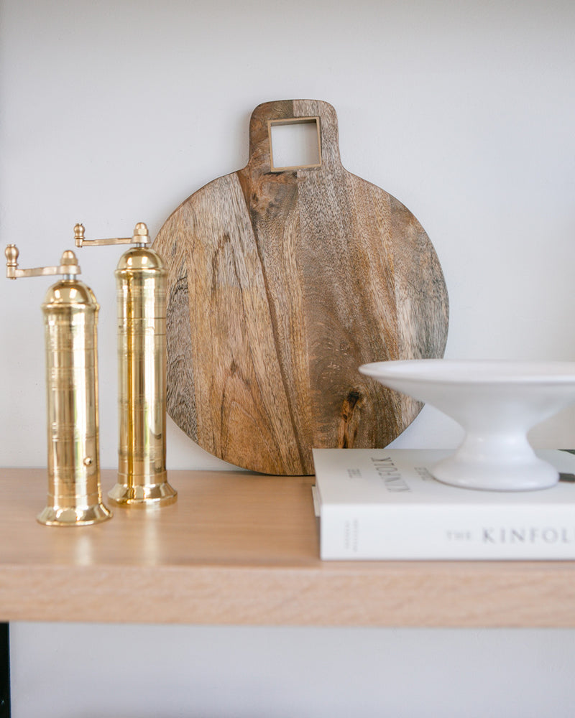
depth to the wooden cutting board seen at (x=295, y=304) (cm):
84.7
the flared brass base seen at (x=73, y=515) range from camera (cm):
71.1
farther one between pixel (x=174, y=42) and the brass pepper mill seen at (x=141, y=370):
pixel (x=174, y=42)
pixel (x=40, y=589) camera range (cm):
63.9
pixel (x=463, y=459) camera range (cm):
70.5
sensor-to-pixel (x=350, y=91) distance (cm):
85.7
